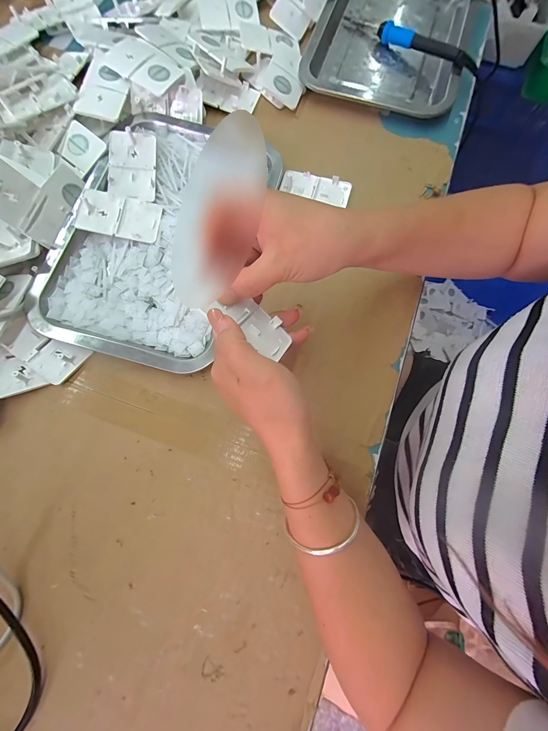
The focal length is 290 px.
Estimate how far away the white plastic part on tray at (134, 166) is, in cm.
34.3
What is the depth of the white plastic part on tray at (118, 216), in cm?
33.0
